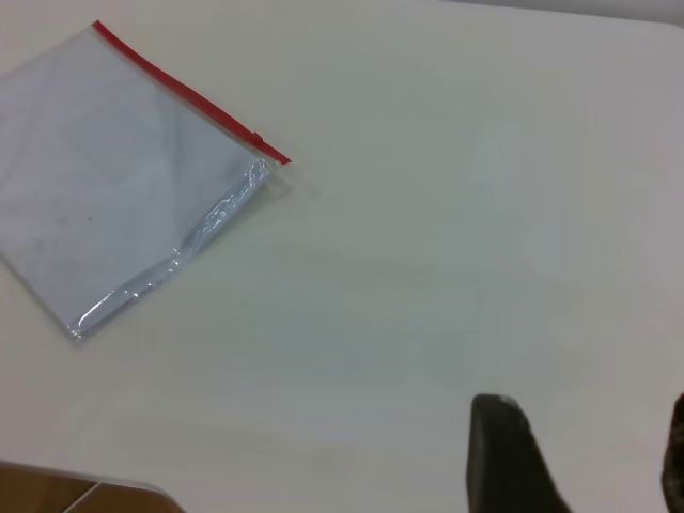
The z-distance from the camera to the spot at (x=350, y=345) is 512 mm.
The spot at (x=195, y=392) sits 494 mm from the camera.
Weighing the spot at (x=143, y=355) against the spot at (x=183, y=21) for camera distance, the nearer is the spot at (x=143, y=355).
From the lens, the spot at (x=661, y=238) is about 557 mm away.
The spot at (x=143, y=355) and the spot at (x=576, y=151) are 425 mm apart.
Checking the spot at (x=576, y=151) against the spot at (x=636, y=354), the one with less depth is the spot at (x=636, y=354).
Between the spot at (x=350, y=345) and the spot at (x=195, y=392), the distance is 124 mm.
